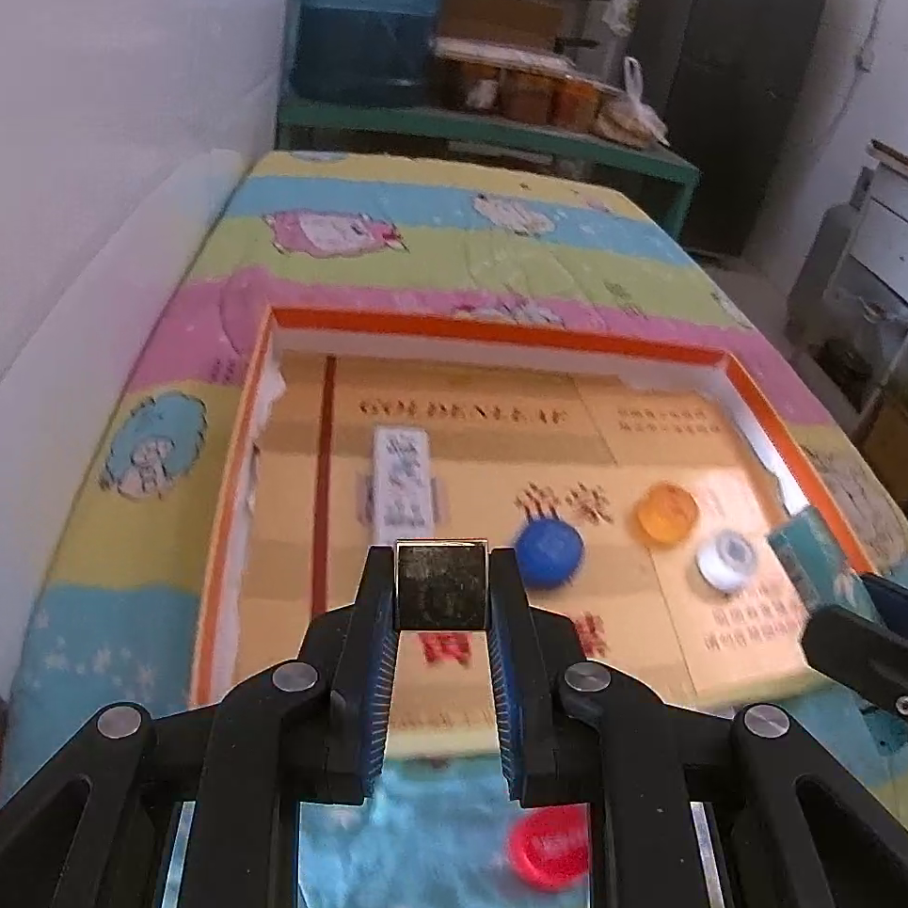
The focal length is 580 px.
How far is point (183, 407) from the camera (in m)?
0.280
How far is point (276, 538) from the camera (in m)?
0.231
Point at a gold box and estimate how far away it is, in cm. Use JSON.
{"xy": [441, 584], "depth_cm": 11.5}
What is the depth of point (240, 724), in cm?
6.9
